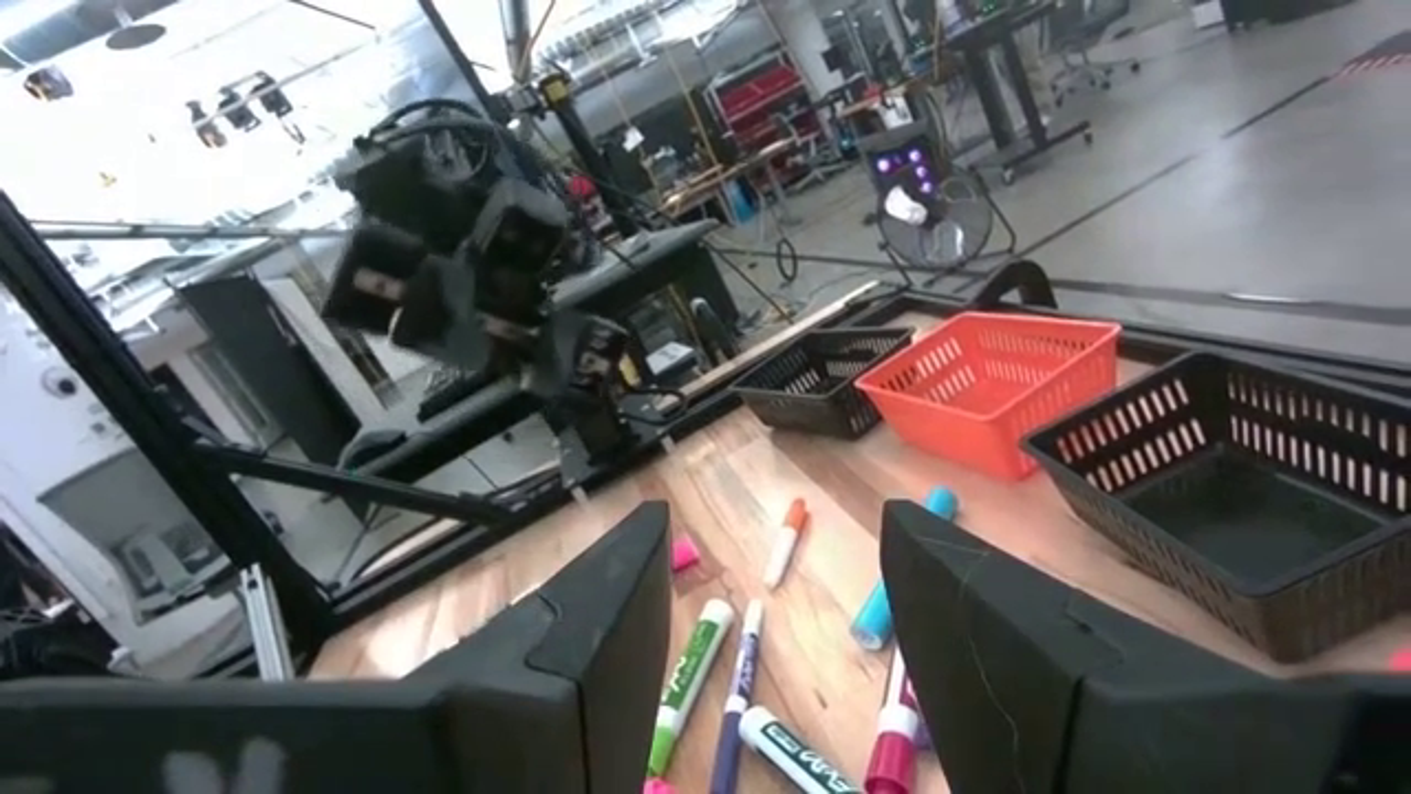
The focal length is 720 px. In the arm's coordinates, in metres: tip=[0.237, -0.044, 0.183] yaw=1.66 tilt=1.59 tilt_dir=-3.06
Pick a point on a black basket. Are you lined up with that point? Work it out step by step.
Black basket: at (1231, 466)
Spot straight below the gripper: below the picture
Offset right in the picture ~ 0.196 m
Offset up in the picture ~ 0.232 m
Picture right, in the arm's axes = (cos(yaw), sin(yaw)) = (cos(1.66), sin(1.66)) = (-0.089, 0.996)
Picture up, in the arm's axes = (-sin(yaw), cos(yaw)) = (-0.996, -0.089)
Move = offset right * picture right + offset up * picture up = 0.196 * (-0.089, 0.996) + 0.232 * (-0.996, -0.089) = (-0.249, 0.175) m
Target = tip + move = (0.237, -0.044) + (-0.249, 0.175) = (-0.012, 0.131) m
Length of the move = sqrt((-0.249)**2 + 0.175**2) = 0.304 m
Lined up (within 0.02 m)? 0.304 >= 0.02, so no
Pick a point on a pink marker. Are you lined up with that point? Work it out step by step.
Pink marker: at (898, 717)
Spot straight below the gripper: below the picture
Offset right in the picture ~ -0.005 m
Offset up in the picture ~ 0.145 m
Picture right, in the arm's axes = (cos(yaw), sin(yaw)) = (cos(1.66), sin(1.66)) = (-0.089, 0.996)
Picture up, in the arm's axes = (-sin(yaw), cos(yaw)) = (-0.996, -0.089)
Move = offset right * picture right + offset up * picture up = -0.005 * (-0.089, 0.996) + 0.145 * (-0.996, -0.089) = (-0.144, -0.018) m
Target = tip + move = (0.237, -0.044) + (-0.144, -0.018) = (0.093, -0.062) m
Length of the move = sqrt((-0.144)**2 + (-0.018)**2) = 0.145 m
Lined up (within 0.02 m)? 0.145 >= 0.02, so no
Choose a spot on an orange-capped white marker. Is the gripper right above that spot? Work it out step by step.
Orange-capped white marker: at (796, 519)
Spot straight below the gripper: below the picture
Offset right in the picture ~ -0.029 m
Offset up in the picture ~ 0.348 m
Picture right, in the arm's axes = (cos(yaw), sin(yaw)) = (cos(1.66), sin(1.66)) = (-0.089, 0.996)
Picture up, in the arm's axes = (-sin(yaw), cos(yaw)) = (-0.996, -0.089)
Move = offset right * picture right + offset up * picture up = -0.029 * (-0.089, 0.996) + 0.348 * (-0.996, -0.089) = (-0.344, -0.060) m
Target = tip + move = (0.237, -0.044) + (-0.344, -0.060) = (-0.107, -0.104) m
Length of the move = sqrt((-0.344)**2 + (-0.060)**2) = 0.349 m
Lined up (within 0.02 m)? 0.349 >= 0.02, so no
